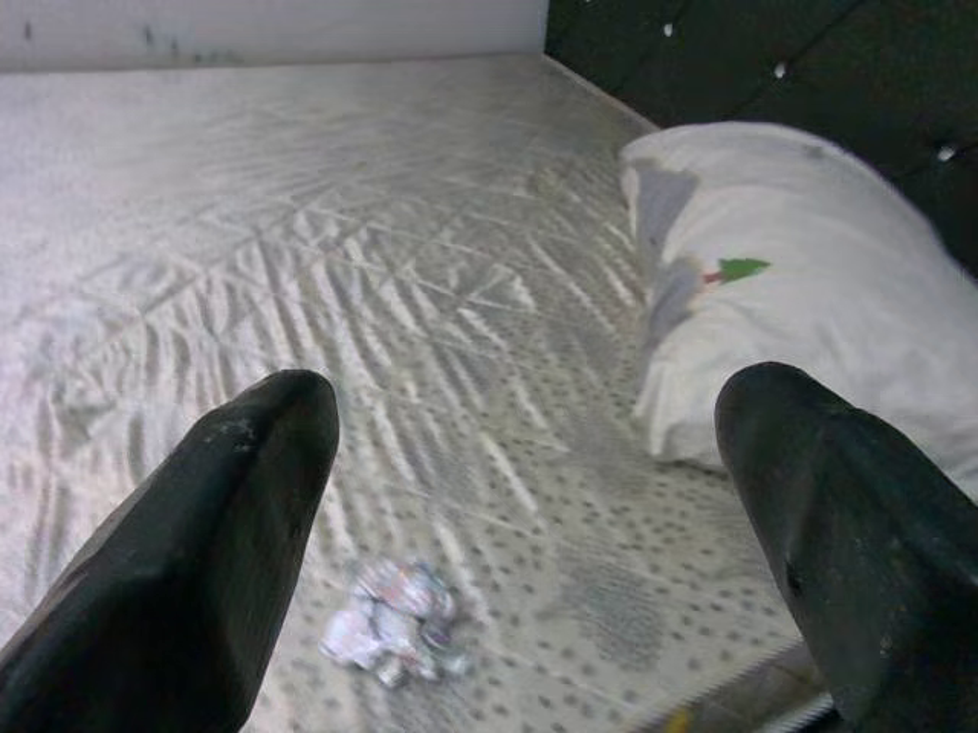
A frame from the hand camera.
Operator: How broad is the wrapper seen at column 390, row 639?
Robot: 9.1 centimeters
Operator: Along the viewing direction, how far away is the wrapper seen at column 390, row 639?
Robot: 39.9 centimeters
